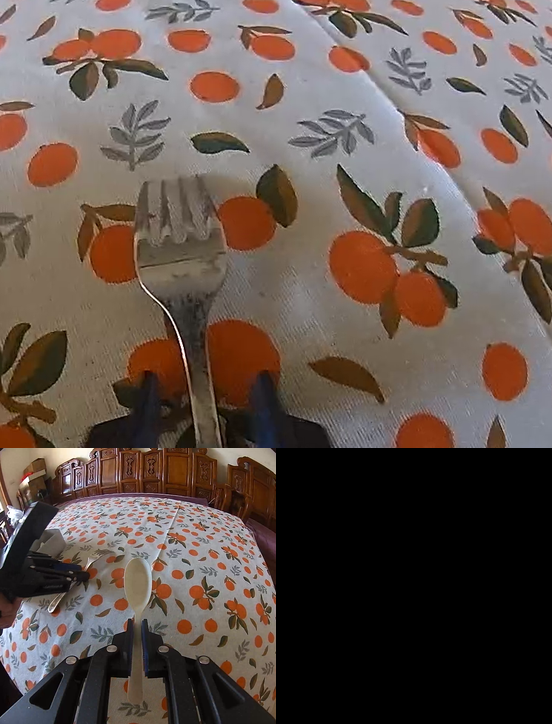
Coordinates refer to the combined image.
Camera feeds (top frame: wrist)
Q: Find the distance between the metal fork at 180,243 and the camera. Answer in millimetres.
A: 131 mm
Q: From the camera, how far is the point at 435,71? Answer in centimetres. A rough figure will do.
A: 22 cm
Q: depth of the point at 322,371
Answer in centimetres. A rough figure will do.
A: 13 cm
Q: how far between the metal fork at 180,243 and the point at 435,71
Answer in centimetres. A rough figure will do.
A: 17 cm
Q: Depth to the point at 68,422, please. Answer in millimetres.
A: 113 mm
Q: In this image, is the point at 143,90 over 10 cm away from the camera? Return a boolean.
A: true
